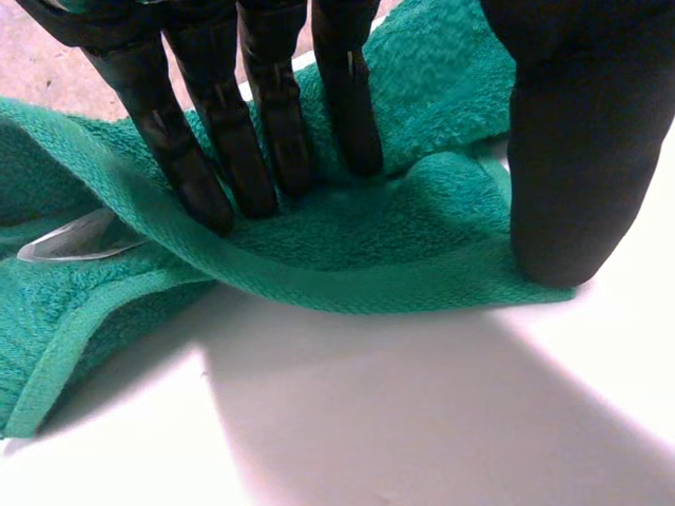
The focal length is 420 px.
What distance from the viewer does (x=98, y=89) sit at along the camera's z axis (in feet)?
1.79

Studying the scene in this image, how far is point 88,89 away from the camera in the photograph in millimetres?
542

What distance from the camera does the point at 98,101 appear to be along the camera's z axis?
0.55 meters

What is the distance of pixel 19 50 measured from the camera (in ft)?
1.64

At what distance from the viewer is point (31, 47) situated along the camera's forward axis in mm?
503

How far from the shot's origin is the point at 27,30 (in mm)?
495

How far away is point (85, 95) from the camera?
54.3 centimetres

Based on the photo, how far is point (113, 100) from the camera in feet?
1.83

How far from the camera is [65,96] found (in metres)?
0.54
